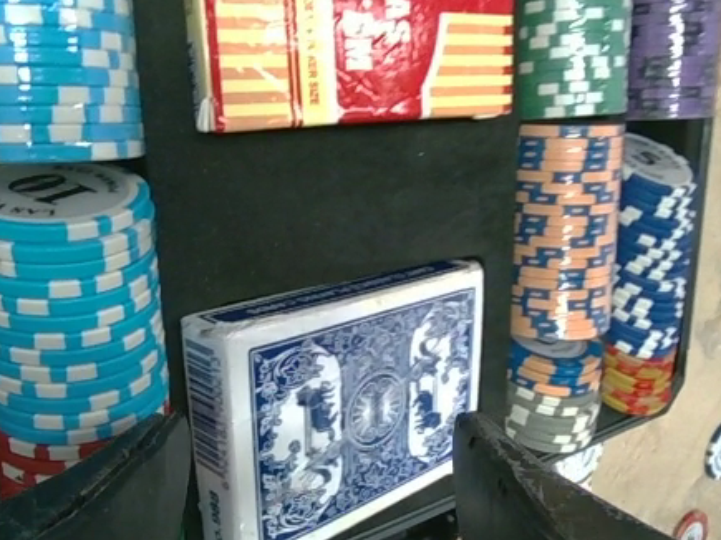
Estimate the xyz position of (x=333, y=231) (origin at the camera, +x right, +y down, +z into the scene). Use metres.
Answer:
(-0.007, -0.010, 0.185)

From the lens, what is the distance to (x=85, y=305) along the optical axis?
0.448ft

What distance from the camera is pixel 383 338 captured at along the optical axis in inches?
7.59

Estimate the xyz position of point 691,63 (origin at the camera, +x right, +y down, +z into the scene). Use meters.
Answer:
(0.109, -0.068, 0.237)

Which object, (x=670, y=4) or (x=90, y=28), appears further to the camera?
(x=670, y=4)

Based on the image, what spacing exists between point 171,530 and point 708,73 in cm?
21.9

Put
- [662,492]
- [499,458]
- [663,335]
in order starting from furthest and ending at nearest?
[662,492], [663,335], [499,458]

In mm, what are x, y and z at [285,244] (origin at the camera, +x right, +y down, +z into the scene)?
(-19, -6, 179)

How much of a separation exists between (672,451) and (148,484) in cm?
37.6

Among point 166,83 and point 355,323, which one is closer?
point 166,83

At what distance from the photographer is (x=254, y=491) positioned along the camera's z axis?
0.557 ft

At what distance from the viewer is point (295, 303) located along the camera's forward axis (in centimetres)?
17.6

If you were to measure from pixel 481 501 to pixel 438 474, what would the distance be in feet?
0.353

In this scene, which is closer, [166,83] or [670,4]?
[166,83]

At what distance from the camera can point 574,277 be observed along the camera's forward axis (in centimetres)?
22.1

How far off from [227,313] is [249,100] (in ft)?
0.161

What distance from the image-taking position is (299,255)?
0.595 ft

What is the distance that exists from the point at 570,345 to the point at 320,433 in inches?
3.66

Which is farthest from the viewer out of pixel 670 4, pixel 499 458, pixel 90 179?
pixel 670 4

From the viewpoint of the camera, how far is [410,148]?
19.4 cm

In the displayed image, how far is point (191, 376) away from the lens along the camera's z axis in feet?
0.550

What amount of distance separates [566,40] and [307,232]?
0.309 ft

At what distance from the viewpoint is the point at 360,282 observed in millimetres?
193
